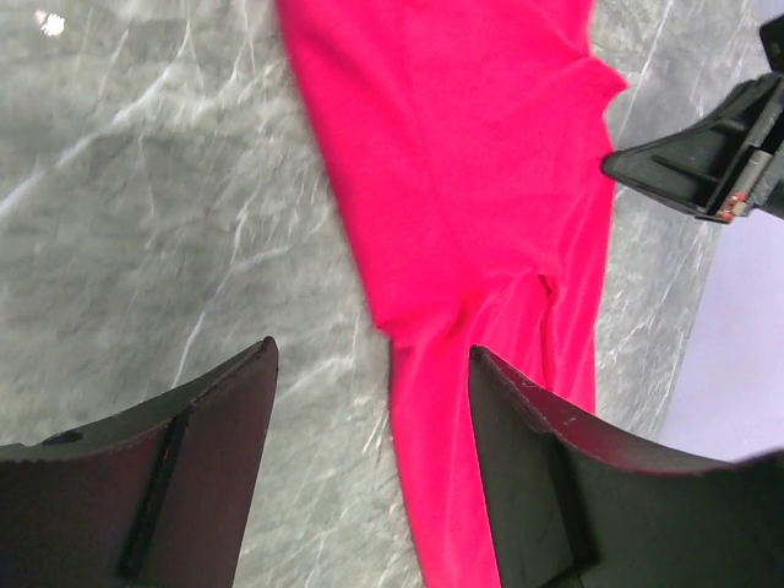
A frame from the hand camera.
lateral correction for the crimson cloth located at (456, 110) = right
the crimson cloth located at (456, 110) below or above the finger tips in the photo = above
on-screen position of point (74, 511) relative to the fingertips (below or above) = below
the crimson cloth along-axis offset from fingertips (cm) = 15.8
